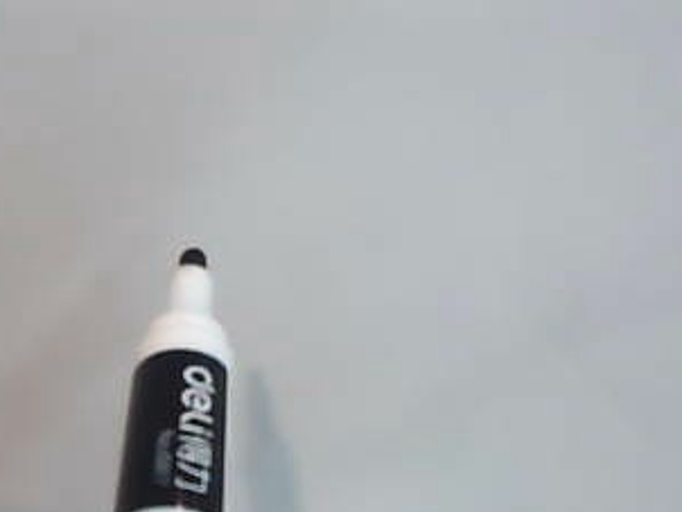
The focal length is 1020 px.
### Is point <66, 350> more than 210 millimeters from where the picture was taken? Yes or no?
Yes.

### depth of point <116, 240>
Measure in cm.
27.0 centimeters, roughly.

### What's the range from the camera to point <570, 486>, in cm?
Roughly 27.5 centimeters from the viewpoint.

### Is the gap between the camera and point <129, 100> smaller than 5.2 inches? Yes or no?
No.

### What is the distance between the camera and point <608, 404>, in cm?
25.7 centimeters or so.

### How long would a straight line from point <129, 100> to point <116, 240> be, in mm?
It comes to 40 millimeters.

